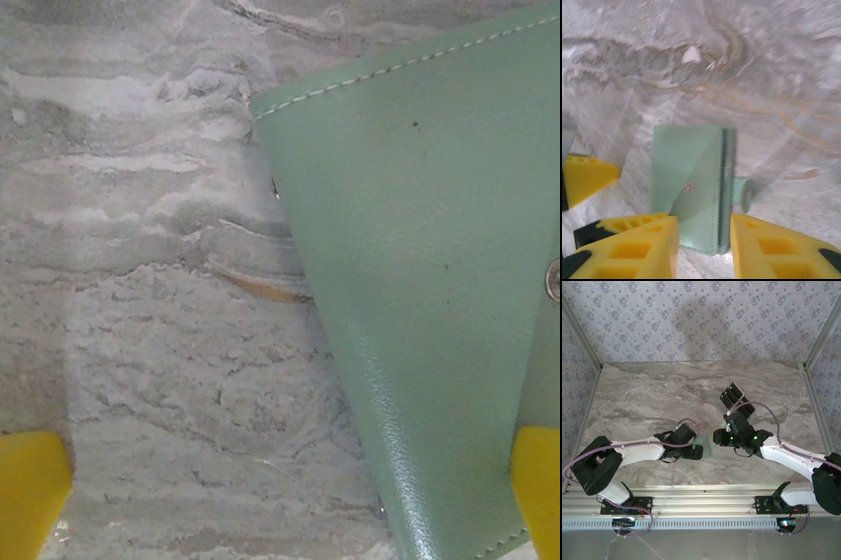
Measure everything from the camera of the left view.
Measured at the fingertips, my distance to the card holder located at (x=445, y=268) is 2in.
